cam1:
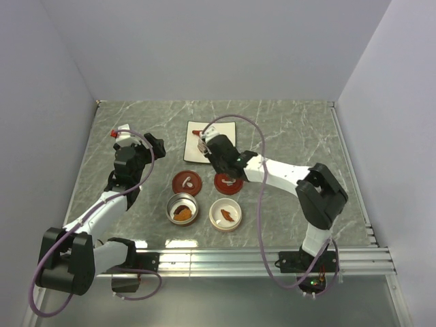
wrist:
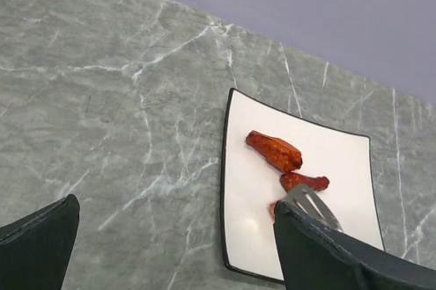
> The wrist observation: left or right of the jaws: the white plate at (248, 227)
right
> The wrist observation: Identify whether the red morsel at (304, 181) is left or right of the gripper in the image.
right
